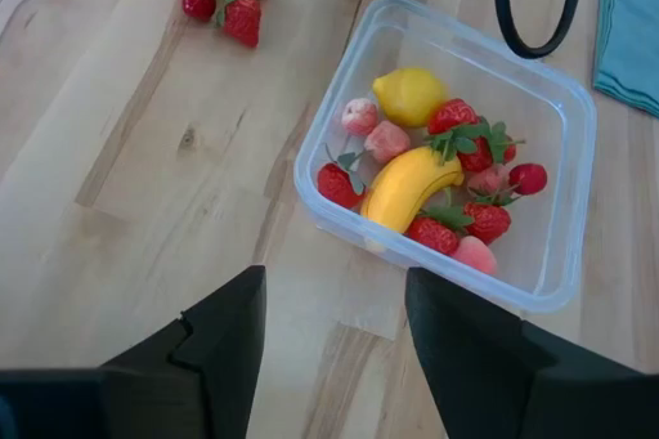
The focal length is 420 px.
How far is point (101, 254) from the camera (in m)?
0.25
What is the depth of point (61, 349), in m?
0.23
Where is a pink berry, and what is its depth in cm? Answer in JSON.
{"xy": [389, 140], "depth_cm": 28.8}
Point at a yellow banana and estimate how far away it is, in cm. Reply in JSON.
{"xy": [412, 177], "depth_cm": 27.0}
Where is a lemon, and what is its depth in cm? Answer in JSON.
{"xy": [408, 90], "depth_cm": 29.0}
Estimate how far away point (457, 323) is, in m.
0.08
